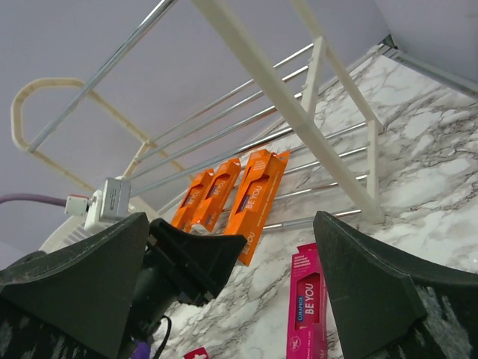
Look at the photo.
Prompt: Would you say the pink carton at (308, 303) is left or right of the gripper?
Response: The pink carton at (308, 303)? right.

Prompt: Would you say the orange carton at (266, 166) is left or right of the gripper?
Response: The orange carton at (266, 166)? right.

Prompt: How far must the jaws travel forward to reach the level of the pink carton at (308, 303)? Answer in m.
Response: Around 0.034 metres to go.

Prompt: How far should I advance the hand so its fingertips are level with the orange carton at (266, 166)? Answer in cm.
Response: 19.9 centimetres along the approach axis.

